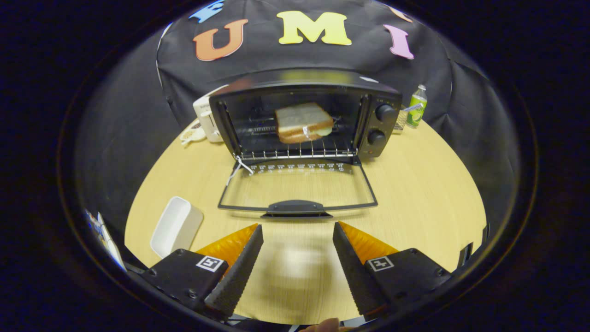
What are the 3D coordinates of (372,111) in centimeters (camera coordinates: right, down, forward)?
(12.0, -10.7, 20.5)

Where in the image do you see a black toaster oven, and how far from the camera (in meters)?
[378, 124], 0.224 meters

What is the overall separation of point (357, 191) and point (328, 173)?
0.239 ft

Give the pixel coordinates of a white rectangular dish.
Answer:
(177, 225)

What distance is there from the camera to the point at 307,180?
0.950 ft

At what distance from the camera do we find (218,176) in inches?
12.08

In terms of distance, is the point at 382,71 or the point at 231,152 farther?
the point at 382,71

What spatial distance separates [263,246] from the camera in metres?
0.188

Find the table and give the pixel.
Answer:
(423, 203)

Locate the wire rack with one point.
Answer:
[299, 149]

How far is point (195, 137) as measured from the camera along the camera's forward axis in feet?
1.341

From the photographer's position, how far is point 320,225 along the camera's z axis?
8.52 inches

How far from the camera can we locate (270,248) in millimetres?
186

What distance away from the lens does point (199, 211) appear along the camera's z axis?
0.718 feet

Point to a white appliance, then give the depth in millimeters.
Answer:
[207,119], 323 millimeters

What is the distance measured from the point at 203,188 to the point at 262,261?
0.727 ft

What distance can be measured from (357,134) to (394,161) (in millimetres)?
149

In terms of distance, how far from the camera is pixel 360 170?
11.64 inches

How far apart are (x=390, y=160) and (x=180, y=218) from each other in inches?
19.57

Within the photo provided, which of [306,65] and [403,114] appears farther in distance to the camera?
[306,65]

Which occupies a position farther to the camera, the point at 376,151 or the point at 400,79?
the point at 400,79

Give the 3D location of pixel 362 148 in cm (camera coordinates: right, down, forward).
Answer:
(12.5, -4.5, 27.1)

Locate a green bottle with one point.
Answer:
(418, 106)
